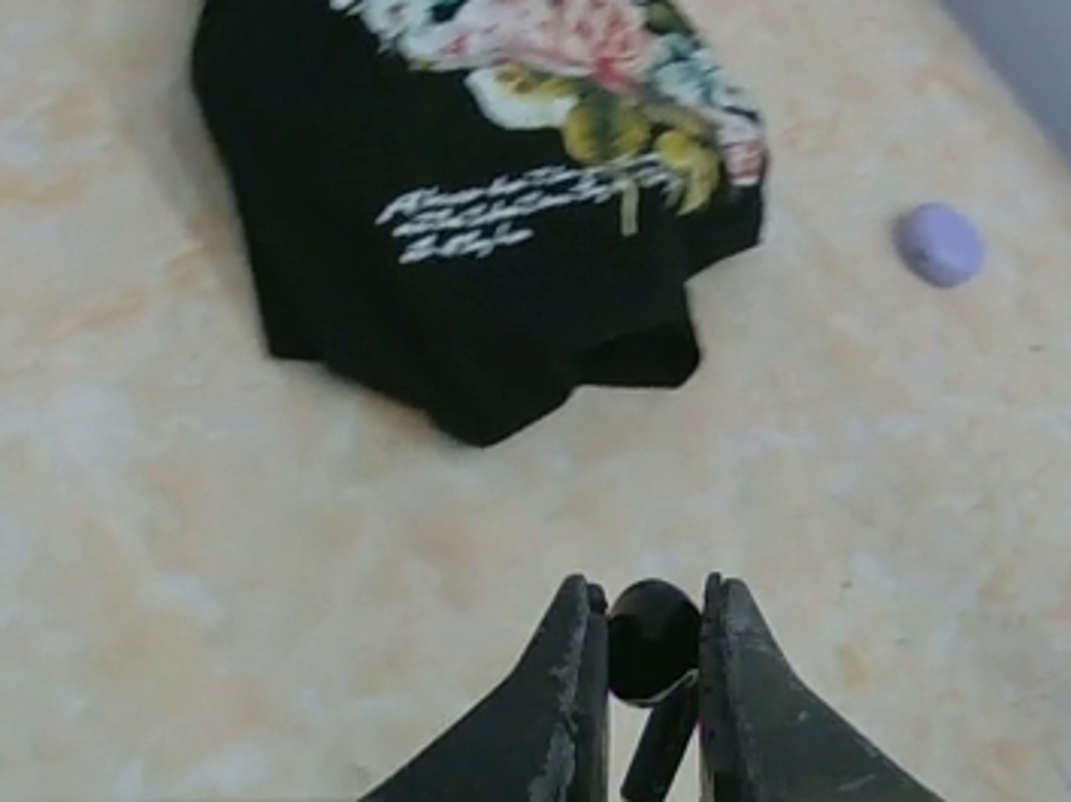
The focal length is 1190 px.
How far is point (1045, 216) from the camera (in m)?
0.741
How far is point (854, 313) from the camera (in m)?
0.598
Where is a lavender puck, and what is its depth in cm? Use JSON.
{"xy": [936, 237], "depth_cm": 63.7}
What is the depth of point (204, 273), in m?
0.428
